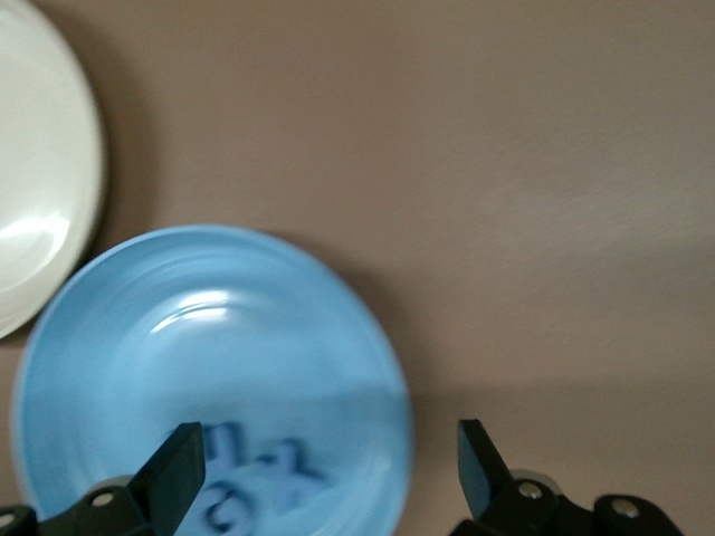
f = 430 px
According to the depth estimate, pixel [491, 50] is 20.9 cm from the camera.
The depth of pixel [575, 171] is 20.5 cm.
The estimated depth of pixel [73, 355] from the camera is 21.9 cm.
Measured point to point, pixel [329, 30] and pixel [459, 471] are 20.9 cm apart.
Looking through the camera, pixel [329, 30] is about 21.8 cm away.
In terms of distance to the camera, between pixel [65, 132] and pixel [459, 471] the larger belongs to pixel [65, 132].
